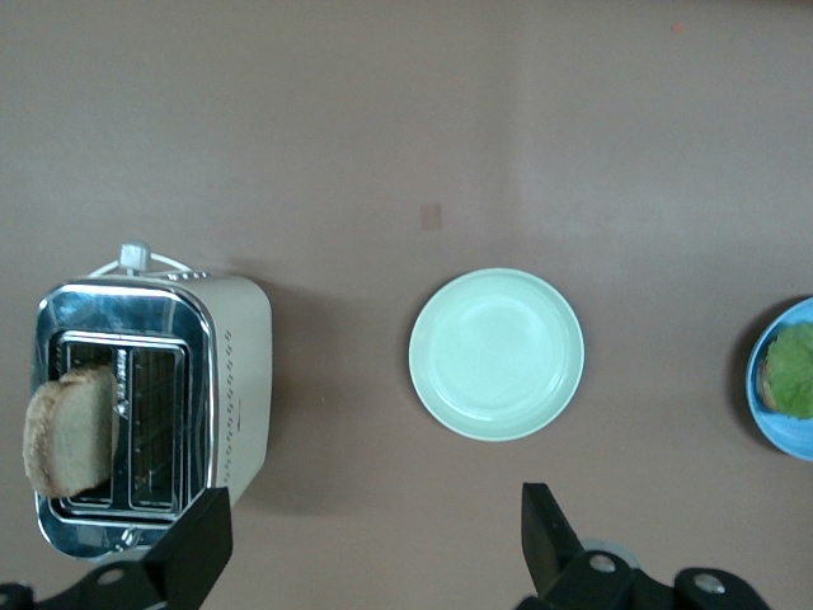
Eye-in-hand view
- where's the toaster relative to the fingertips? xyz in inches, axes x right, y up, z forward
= (-6.9, 1.7, 9.3)
